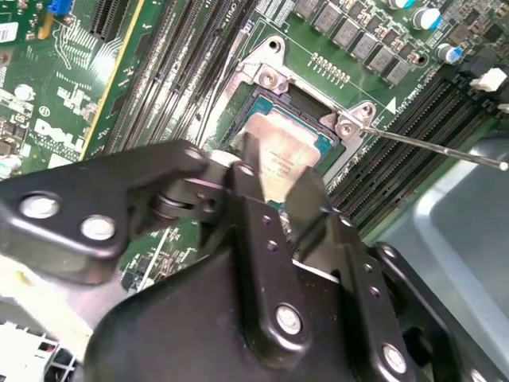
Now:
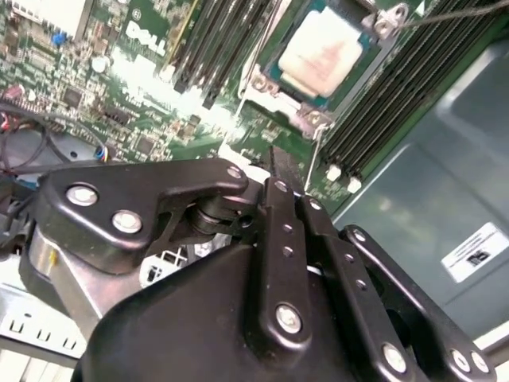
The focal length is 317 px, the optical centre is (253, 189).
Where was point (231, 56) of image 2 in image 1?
hidden
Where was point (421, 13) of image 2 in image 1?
[393, 111]
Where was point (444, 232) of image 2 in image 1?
out of view
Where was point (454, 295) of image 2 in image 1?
out of view
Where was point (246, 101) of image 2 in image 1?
hidden
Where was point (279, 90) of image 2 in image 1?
hidden
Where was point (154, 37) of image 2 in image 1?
[69, 135]
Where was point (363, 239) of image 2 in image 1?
on the gripper
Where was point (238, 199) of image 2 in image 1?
moved
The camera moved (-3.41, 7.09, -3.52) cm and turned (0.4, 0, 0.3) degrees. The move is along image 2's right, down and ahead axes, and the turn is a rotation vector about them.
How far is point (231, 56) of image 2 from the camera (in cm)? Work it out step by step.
Match in image 1: hidden, so can't triangulate
Depth: about 20.6 cm
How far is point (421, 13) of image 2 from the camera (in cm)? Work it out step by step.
Match in image 1: (393, 111)
Lens distortion: small
Without the rotation = (393, 111) rotated by (-0.4, 0, -0.3) degrees = (392, 113)
Shift in y = 113 - 13 = 100 px
Pixels from centre = 113 - 189 = -76 px
Depth = (focal length * move down - pixels from centre * move ahead) / shift = (317 * 7.09 - (-76) * (-3.52)) / 100 = (2247.53 - 267.52) / 100 = 1980.01 / 100 = 19.8 cm
